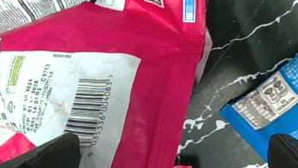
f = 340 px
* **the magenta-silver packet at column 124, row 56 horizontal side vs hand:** Left.
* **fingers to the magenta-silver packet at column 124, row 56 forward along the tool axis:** 1.6 inches.
